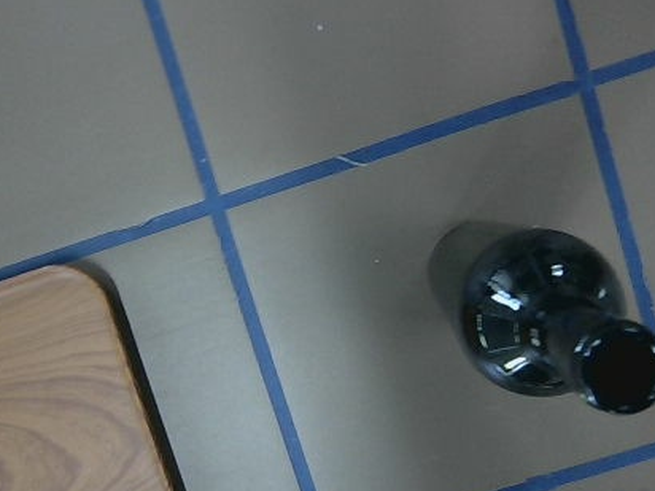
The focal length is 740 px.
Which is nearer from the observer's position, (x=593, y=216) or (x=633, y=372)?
(x=633, y=372)

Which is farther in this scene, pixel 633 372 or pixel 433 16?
pixel 433 16

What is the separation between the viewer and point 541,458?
1.572 feet

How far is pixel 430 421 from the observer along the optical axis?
0.48 meters

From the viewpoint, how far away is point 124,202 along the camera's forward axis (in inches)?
18.56

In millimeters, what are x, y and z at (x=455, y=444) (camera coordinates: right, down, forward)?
(84, 130, 480)

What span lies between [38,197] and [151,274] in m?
0.09

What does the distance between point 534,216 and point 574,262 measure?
0.538ft

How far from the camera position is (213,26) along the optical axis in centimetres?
45.9

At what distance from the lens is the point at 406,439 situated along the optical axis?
48.1 centimetres

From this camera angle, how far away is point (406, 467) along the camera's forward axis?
1.583 ft

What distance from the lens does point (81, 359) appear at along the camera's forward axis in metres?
0.48

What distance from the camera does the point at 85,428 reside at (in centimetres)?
48.5

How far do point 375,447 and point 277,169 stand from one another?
192mm

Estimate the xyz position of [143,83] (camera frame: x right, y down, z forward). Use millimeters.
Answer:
(-116, -102, 464)

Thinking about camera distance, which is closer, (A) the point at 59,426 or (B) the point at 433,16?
(B) the point at 433,16

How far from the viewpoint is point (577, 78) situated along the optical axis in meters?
0.46

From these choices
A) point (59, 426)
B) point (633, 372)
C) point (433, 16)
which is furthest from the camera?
point (59, 426)

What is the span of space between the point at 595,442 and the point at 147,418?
29.1 cm

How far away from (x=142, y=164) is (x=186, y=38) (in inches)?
3.29

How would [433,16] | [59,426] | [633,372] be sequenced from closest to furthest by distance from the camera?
1. [633,372]
2. [433,16]
3. [59,426]

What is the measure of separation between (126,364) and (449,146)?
0.817ft

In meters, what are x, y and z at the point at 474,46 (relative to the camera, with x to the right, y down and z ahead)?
(0.091, -0.123, 0.456)
